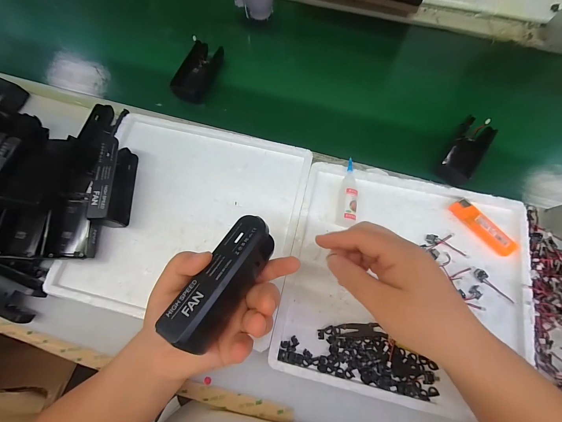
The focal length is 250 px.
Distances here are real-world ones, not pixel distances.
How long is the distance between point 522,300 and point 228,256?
0.330 meters

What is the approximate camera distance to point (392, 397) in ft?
0.853

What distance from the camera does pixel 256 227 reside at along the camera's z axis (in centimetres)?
20.3

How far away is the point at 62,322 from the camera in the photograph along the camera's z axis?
299 millimetres

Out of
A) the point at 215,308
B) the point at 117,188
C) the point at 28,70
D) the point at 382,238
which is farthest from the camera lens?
the point at 28,70

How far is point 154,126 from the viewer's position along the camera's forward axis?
369mm

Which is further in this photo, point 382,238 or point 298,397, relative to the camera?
point 298,397

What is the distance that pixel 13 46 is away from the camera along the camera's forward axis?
49.40 inches

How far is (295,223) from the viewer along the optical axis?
0.317 metres

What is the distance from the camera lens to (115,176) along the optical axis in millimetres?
311

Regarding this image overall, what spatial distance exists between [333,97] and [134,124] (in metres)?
0.340

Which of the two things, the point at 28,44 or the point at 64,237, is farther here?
the point at 28,44

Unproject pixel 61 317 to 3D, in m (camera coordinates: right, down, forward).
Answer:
(-0.260, 0.127, 0.300)

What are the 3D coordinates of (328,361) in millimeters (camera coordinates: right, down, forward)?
(52, 165, 275)

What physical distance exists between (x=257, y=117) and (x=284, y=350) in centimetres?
37.4

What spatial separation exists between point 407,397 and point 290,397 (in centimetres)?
12.3

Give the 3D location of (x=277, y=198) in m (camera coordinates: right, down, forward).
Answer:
(-0.004, -0.016, 0.331)

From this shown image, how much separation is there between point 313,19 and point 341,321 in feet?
1.639

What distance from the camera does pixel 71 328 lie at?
0.299 meters

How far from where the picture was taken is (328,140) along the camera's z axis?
49.7 centimetres

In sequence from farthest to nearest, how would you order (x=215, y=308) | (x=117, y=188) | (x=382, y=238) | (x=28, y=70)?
(x=28, y=70) > (x=117, y=188) > (x=382, y=238) > (x=215, y=308)

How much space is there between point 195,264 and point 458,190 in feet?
1.064

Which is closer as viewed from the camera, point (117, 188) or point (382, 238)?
point (382, 238)
